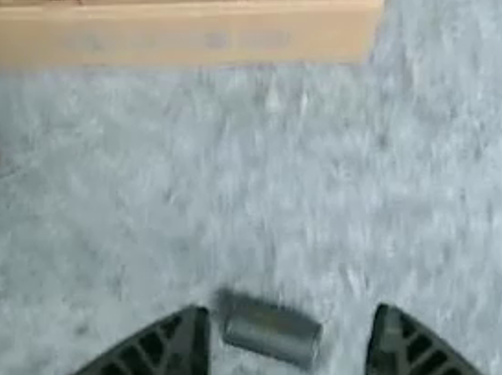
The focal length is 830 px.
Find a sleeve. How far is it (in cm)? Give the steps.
Location: (269, 333)
Opposite edges: (211, 310), (316, 345)
Size in pixels = √((316 − 211)² + (345 − 310)²) = 111 px
Physical size ≈ 4.2 cm
Depth = focal length × physical size ÷ size in pixels = 830 × 4.2 ÷ 111 = 31.4 cm
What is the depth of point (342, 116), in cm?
33.3
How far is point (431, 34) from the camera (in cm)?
34.3
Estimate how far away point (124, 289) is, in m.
0.312
